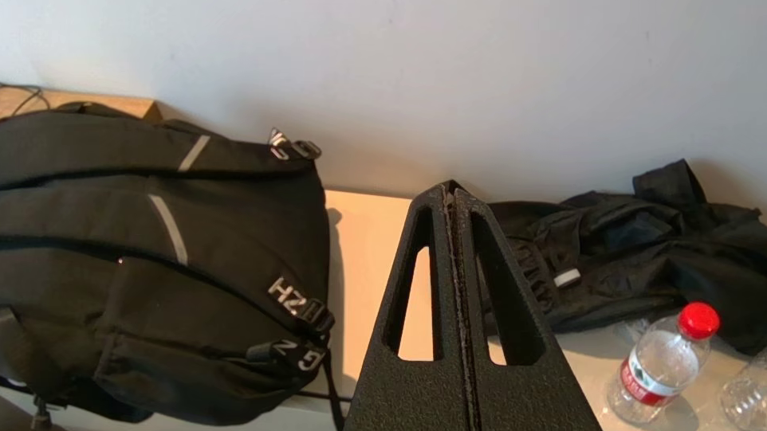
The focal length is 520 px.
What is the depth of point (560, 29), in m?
0.589
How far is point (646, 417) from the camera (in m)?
0.602
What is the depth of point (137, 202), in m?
0.494
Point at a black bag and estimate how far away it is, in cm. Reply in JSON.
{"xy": [113, 237], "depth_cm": 46.7}
